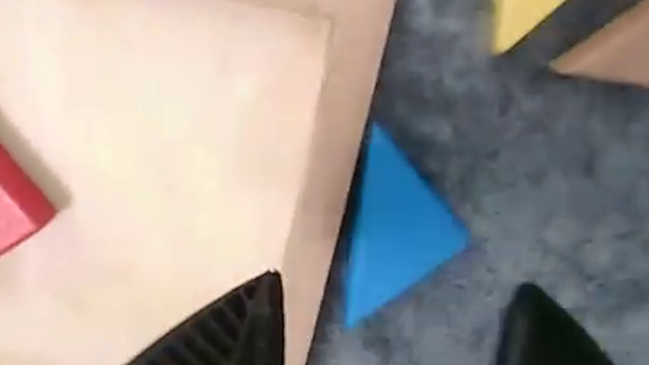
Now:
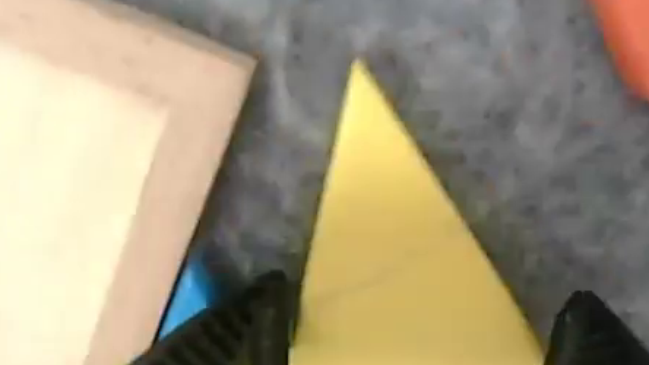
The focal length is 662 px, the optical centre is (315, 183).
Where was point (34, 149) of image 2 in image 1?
[226, 85]
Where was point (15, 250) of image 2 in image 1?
[218, 175]
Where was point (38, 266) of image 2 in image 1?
[238, 186]
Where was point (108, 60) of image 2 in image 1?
out of view
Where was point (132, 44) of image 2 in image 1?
out of view
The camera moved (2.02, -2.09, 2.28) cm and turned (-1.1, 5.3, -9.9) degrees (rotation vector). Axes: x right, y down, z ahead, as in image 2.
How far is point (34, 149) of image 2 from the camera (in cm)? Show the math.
Same point in image 1: (226, 85)
Lens distortion: small
With the camera's turn undone = (226, 85) rotated by (1.1, -5.3, 9.9) degrees = (182, 51)
Shift in x = 182 - 34 = 148 px
Pixels from centre = 182 - 315 = -133 px
Depth = (focal length * move right - pixels from centre * move ahead) / shift = (662 * 2.02 - (-133) * 2.28) / 148 = (1337.24 - (-303.24)) / 148 = 1640.48 / 148 = 11.1 cm
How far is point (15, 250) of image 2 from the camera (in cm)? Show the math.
Same point in image 1: (218, 175)
Lens distortion: small
With the camera's turn undone = (218, 175) rotated by (1.1, -5.3, 9.9) degrees = (159, 140)
Shift in x = 159 - 15 = 144 px
Pixels from centre = 159 - 315 = -156 px
Depth = (focal length * move right - pixels from centre * move ahead) / shift = (662 * 2.02 - (-156) * 2.28) / 144 = (1337.24 - (-355.68)) / 144 = 1692.92 / 144 = 11.8 cm
